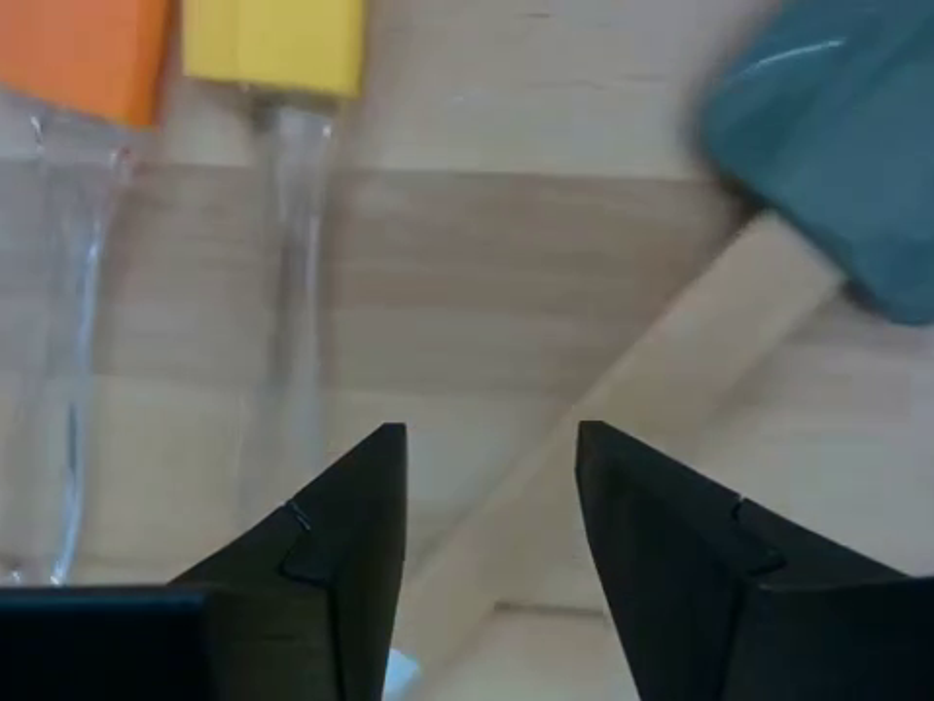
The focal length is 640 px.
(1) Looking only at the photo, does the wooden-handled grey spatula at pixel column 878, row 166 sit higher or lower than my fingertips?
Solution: higher
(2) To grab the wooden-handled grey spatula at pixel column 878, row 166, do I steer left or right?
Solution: right
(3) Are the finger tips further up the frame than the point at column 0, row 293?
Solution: no
